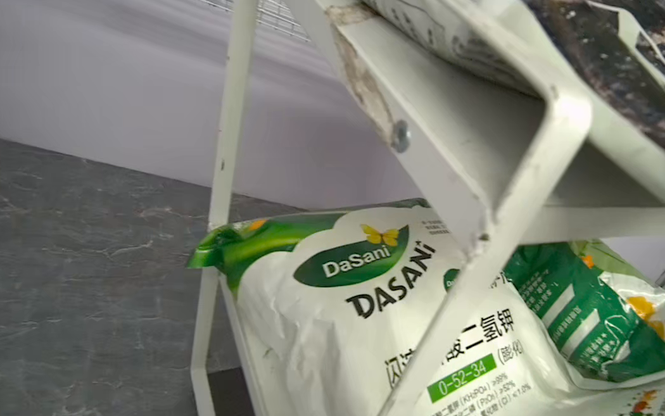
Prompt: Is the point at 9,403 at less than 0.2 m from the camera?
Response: no

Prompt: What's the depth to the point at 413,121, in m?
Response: about 0.11 m

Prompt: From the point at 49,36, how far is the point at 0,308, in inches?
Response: about 11 in

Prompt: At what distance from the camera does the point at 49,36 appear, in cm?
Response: about 55 cm

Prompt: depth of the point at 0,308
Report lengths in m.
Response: about 0.44 m

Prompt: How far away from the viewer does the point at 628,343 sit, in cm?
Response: about 23 cm

